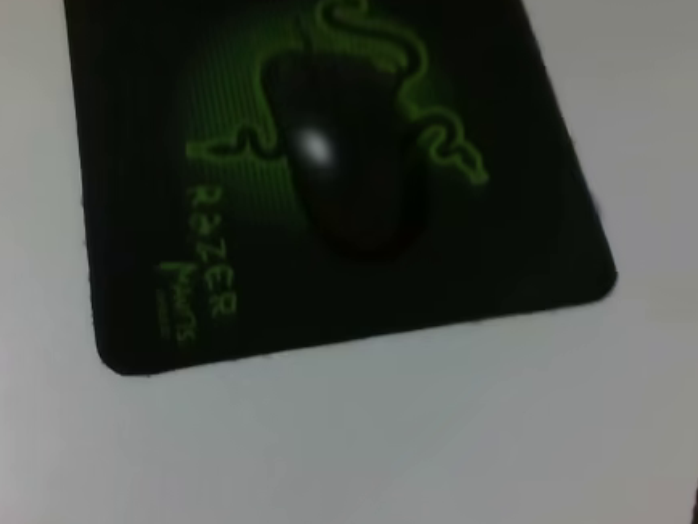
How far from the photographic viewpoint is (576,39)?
54.1 centimetres

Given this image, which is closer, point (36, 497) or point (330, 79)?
point (36, 497)

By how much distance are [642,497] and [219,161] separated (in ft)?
0.833

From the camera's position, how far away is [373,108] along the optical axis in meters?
0.515

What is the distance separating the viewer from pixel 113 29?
536 millimetres

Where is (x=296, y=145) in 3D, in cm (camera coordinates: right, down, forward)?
(-2.7, -6.0, 50.4)

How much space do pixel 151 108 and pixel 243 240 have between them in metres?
0.094

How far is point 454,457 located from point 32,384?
0.640 ft

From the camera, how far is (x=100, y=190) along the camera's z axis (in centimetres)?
49.2

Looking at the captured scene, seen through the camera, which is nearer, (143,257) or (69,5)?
(143,257)

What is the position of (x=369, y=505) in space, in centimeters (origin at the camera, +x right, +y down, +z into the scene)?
(0.9, 10.6, 42.9)

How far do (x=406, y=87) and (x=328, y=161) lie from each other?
6.2 centimetres

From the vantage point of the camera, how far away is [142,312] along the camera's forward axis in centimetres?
46.4

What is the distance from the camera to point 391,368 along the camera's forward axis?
45.6 centimetres

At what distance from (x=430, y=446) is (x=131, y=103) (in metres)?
0.237

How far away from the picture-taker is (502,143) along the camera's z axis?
508mm

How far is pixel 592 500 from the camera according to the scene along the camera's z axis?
0.434 m

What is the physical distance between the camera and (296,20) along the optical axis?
53.9cm

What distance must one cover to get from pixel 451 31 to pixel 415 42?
0.021 metres

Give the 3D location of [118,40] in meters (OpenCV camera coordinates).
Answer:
(-0.127, -0.122, 0.533)
